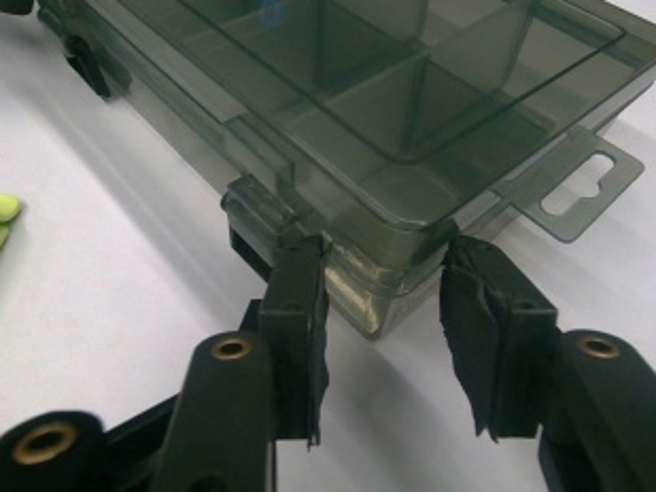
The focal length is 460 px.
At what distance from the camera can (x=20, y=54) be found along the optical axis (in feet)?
0.664

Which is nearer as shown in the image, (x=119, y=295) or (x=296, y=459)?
(x=296, y=459)

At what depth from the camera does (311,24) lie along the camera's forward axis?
0.148m

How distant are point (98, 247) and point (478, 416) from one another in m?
0.122

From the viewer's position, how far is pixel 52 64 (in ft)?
0.651

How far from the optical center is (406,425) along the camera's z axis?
117 millimetres

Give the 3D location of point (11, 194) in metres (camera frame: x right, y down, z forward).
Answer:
(-0.106, -0.017, 0.157)

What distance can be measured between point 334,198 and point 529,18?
11.6 cm

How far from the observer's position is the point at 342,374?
12.4 cm

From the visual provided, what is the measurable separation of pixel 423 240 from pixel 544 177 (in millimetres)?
51

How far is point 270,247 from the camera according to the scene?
11.3cm

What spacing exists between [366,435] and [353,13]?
130 millimetres

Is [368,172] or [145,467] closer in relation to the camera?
[145,467]

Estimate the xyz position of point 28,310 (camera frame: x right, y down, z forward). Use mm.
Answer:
(-85, 18, 133)

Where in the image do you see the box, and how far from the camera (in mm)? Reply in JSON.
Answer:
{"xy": [374, 85], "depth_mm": 127}

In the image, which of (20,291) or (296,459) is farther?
(20,291)

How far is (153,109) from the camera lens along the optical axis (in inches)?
6.24

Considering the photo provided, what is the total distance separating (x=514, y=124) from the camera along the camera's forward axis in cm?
11.2
